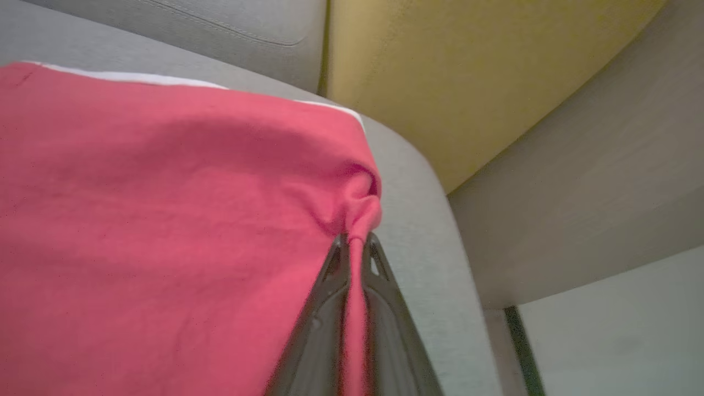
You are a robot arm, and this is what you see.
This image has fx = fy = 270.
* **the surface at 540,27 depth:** 29.0cm
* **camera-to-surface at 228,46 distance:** 33.6cm
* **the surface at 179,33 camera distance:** 31.4cm
